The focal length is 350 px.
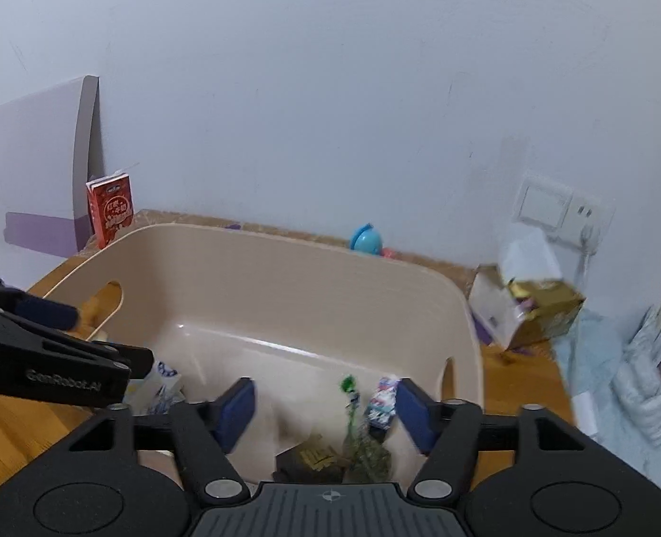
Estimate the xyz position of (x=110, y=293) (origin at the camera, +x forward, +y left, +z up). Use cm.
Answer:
(40.2, 28.9, -2.7)

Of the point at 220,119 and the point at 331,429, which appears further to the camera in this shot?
the point at 220,119

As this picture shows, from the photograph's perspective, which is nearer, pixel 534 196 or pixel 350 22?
pixel 350 22

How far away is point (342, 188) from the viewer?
54.8cm

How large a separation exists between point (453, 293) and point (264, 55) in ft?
1.49

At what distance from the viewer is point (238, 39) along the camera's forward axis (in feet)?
1.52

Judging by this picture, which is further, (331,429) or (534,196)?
(534,196)

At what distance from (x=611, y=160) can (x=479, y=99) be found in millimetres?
236

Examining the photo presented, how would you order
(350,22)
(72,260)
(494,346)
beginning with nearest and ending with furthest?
(494,346) → (350,22) → (72,260)

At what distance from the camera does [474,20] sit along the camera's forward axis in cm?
37.8

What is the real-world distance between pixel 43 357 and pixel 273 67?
0.51 metres

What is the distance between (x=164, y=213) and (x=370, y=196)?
1.283ft

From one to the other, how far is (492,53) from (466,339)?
1.371ft

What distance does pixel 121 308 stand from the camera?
0.948ft

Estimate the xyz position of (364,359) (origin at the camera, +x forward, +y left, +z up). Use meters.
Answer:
(0.321, -0.032, -0.084)

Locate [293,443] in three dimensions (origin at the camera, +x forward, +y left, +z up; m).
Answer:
(0.256, 0.030, -0.137)

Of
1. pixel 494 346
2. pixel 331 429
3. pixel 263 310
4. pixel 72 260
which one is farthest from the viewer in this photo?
pixel 72 260

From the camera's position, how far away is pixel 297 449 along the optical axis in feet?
0.72

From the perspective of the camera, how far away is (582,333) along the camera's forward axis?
470 millimetres

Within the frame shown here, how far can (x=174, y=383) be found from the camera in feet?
0.81

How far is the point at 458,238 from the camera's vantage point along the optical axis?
0.54 metres

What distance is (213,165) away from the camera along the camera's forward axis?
0.58 metres

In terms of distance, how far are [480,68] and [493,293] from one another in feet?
1.03
